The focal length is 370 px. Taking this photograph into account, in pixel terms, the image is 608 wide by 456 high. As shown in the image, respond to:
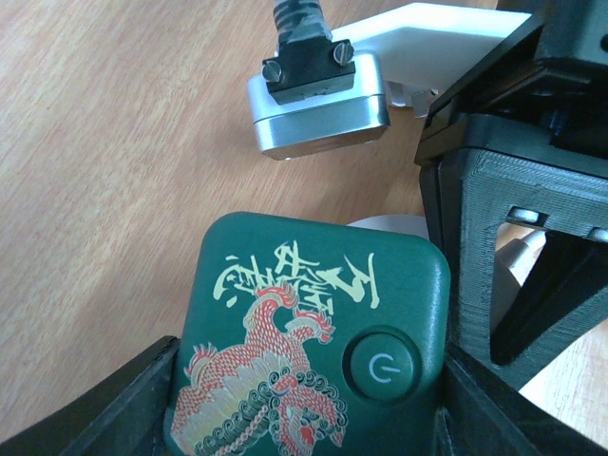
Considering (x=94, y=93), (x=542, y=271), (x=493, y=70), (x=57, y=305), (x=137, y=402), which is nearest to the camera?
(x=137, y=402)

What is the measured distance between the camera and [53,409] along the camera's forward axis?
15.3 cm

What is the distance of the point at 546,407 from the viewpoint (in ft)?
0.517

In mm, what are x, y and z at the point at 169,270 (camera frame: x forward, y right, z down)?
(167, -59, 20)

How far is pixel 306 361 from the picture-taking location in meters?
0.078

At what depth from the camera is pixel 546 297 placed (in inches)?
4.55

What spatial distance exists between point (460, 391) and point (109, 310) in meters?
0.146

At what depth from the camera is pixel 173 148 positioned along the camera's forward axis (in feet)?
0.594

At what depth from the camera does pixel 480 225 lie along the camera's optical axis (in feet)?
0.319

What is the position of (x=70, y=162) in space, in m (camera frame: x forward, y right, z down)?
(0.178, -0.111, -0.030)

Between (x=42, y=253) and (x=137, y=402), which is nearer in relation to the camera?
(x=137, y=402)

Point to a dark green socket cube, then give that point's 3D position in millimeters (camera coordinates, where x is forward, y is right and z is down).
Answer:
(304, 342), at (78, 1, 25)

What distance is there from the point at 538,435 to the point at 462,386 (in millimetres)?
20

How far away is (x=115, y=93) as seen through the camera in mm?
187

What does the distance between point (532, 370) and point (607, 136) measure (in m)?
0.070

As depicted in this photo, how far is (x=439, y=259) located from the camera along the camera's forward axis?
0.267 ft

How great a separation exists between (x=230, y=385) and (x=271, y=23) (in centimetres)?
18.7

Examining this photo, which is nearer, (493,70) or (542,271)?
(493,70)
